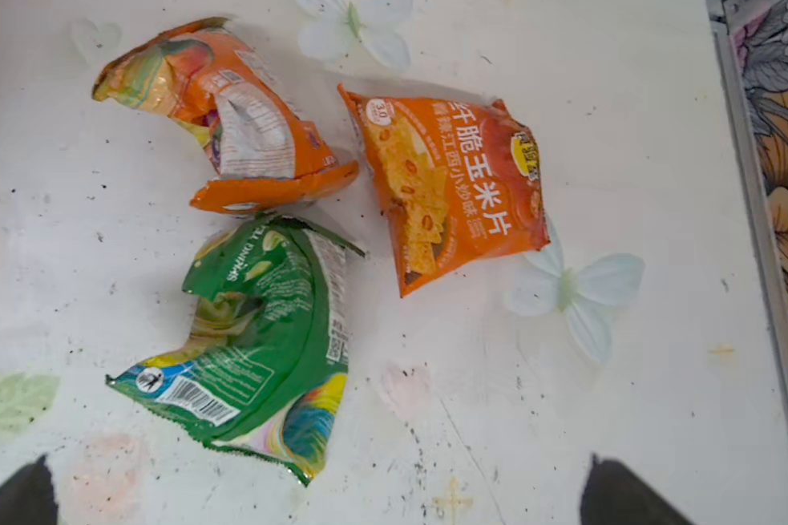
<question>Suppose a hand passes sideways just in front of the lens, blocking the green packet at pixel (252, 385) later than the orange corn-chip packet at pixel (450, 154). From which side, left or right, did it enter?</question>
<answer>right</answer>
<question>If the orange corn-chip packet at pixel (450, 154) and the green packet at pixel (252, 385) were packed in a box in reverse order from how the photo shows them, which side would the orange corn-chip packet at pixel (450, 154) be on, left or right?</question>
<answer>left</answer>
